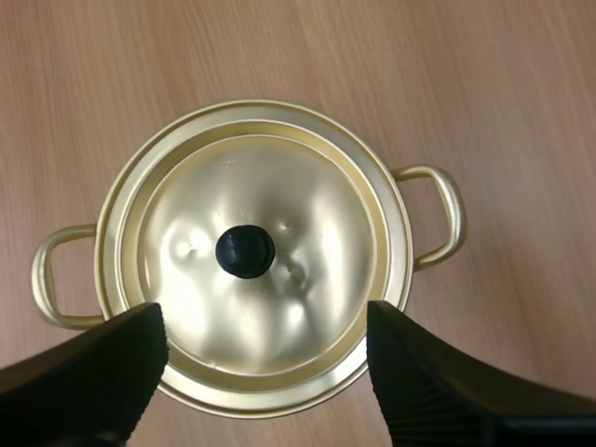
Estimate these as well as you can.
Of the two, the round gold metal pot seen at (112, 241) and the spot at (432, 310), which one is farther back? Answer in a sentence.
Of the round gold metal pot seen at (112, 241) and the spot at (432, 310), the camera is farther from the spot at (432, 310).
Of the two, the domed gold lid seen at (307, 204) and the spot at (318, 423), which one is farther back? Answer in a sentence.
Of the domed gold lid seen at (307, 204) and the spot at (318, 423), the camera is farther from the spot at (318, 423).
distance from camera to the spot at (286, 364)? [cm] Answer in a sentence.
Relative to the camera, the spot at (286, 364) sits at a depth of 19.7 cm.
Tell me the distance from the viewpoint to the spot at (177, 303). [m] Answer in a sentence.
The spot at (177, 303) is at a depth of 0.202 m.
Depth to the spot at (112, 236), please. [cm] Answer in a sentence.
Relative to the camera, the spot at (112, 236) sits at a depth of 20.0 cm.
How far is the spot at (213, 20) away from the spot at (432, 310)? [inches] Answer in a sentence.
Going straight from the spot at (213, 20) to the spot at (432, 310) covers 11.0 in.
